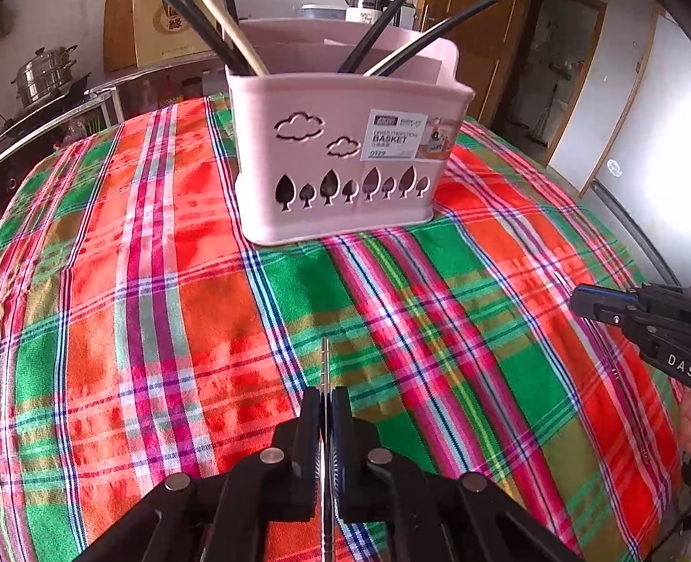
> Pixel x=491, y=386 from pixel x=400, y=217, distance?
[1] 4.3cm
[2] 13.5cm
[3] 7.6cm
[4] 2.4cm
2
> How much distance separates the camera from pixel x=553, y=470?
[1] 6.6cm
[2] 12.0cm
2
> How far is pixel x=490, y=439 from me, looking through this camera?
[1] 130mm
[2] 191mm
1
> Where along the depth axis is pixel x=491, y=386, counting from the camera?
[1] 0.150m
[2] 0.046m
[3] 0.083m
1
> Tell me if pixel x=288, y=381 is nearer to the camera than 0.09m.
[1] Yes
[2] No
2
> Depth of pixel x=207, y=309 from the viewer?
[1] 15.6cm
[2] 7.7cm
1
